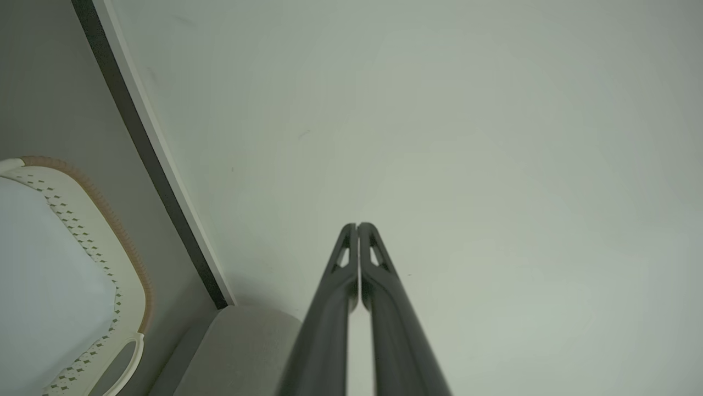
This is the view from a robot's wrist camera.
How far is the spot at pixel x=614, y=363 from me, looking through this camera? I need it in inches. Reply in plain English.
The range from the camera to the spot at pixel x=614, y=363 is 35.4 in.

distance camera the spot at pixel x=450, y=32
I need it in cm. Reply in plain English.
The z-distance from the camera to the spot at pixel x=450, y=32 is 43.2 cm.

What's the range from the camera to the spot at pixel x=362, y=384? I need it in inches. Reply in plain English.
From the lens, the spot at pixel x=362, y=384 is about 40.1 in away.

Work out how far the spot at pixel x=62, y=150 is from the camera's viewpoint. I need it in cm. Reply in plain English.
Looking through the camera, the spot at pixel x=62, y=150 is about 41.1 cm away.

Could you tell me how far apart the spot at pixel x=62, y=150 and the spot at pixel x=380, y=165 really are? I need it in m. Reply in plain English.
Going straight from the spot at pixel x=62, y=150 to the spot at pixel x=380, y=165 covers 0.556 m.

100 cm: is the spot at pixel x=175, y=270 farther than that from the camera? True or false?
false

